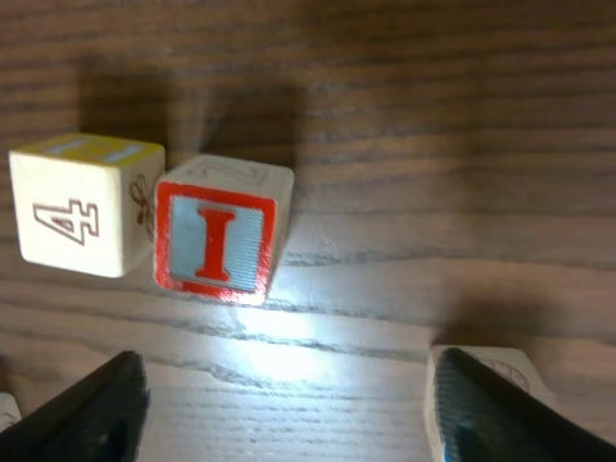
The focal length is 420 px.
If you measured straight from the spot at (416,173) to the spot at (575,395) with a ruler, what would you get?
95 mm.
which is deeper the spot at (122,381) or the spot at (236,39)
The spot at (236,39).
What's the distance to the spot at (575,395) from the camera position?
143 mm.
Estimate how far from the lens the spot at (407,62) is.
111 mm.
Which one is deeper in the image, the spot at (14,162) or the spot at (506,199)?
The spot at (506,199).
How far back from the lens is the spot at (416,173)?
122 mm.
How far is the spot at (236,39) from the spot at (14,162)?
66 mm.
